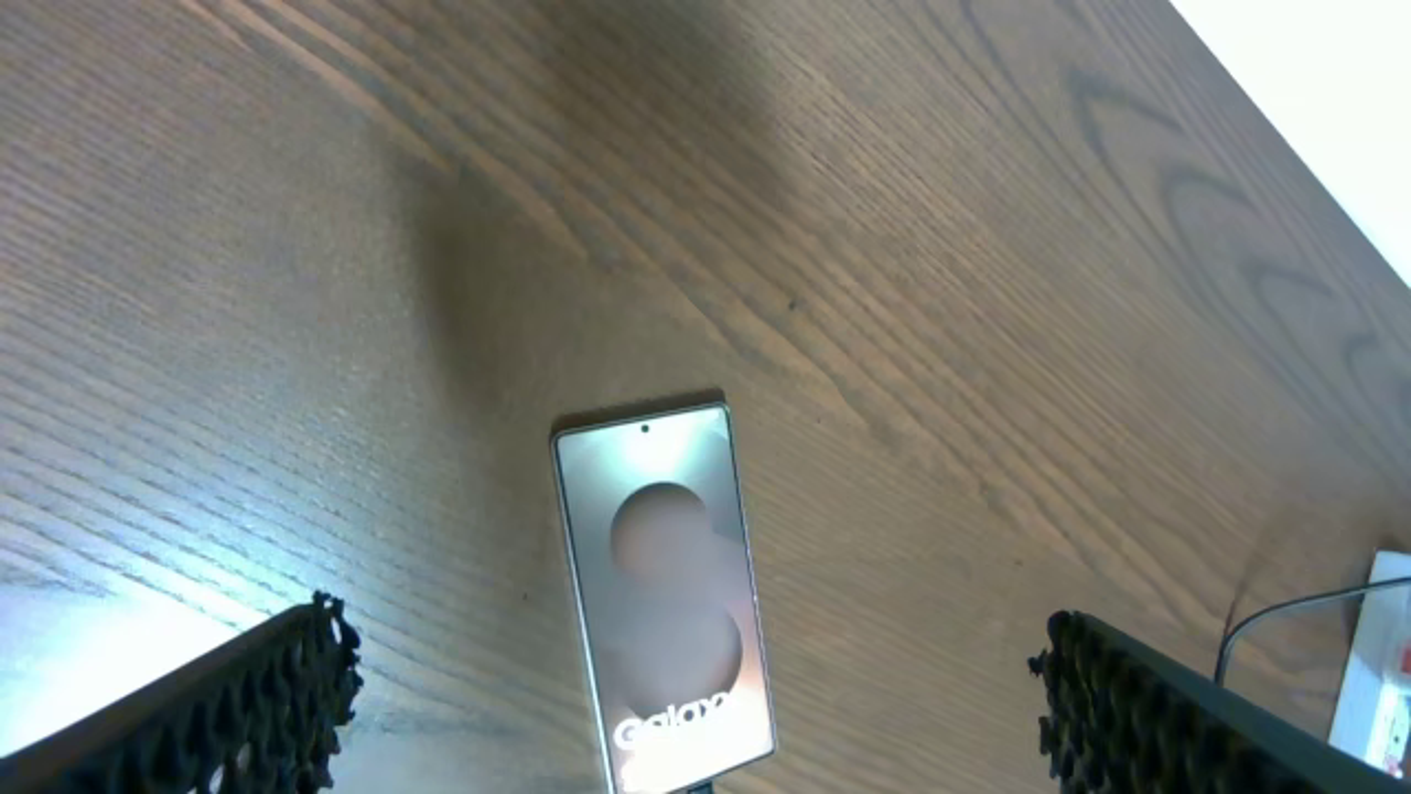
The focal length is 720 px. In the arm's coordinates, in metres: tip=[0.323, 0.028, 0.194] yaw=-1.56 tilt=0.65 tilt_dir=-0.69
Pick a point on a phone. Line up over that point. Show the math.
Phone: pixel (649, 481)
Where the gripper would land: (477, 494)
Gap right in the image ≈ 0.067 m
Gap up in the image ≈ 0.004 m
Image right, in the arm's axes = (cos(yaw), sin(yaw)) = (cos(-1.56), sin(-1.56)) = (0.011, -1.000)
Image up, in the arm's axes = (-sin(yaw), cos(yaw)) = (1.000, 0.011)
Move = gap right × image right + gap up × image up = 0.067 × (0.011, -1.000) + 0.004 × (1.000, 0.011) = (0.005, -0.067) m
New position = tip + move = (0.323, 0.028) + (0.005, -0.067) = (0.328, -0.039) m
Distance to move = √(0.005² + (-0.067)²) = 0.067 m
Lined up before moving (within 0.02 m)? 0.067 ≥ 0.02, so no
